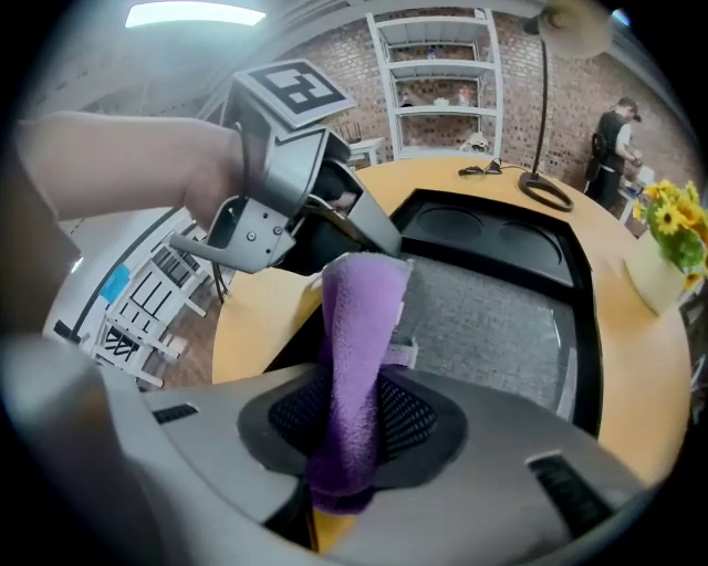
Is the surface at [238, 285] farther from the camera than the surface at [509, 322]? Yes or no?
Yes.
Please report the distance between the lens and the surface at [316, 269]. Roughly is fine.
I'd estimate 17 centimetres.
What is the distance between the surface at [238, 285] and the purple cloth located at [361, 331], measured point to point? Roughly is fine.
I get 24 centimetres.
